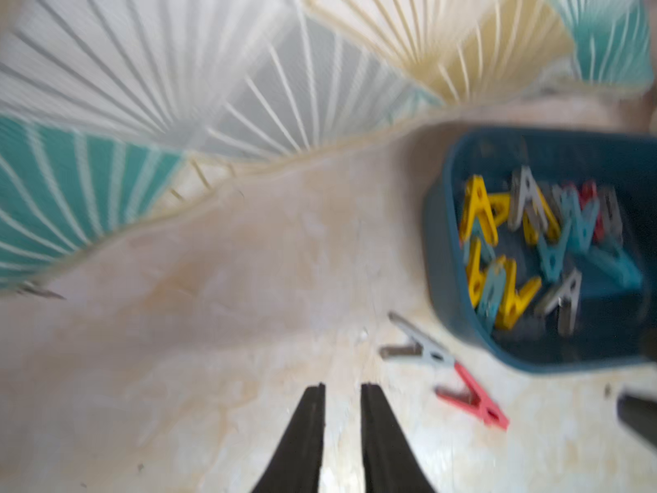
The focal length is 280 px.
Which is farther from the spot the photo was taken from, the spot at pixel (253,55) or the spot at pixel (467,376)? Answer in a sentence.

Between the spot at pixel (253,55) and the spot at pixel (467,376), the object deeper in the scene is the spot at pixel (467,376).

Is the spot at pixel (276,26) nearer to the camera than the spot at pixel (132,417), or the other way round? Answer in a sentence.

Comparing how far the spot at pixel (132,417) and the spot at pixel (276,26) are from the camera, the nearer is the spot at pixel (276,26).

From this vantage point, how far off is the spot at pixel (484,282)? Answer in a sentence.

The distance from the camera to the spot at pixel (484,282) is 224 mm.

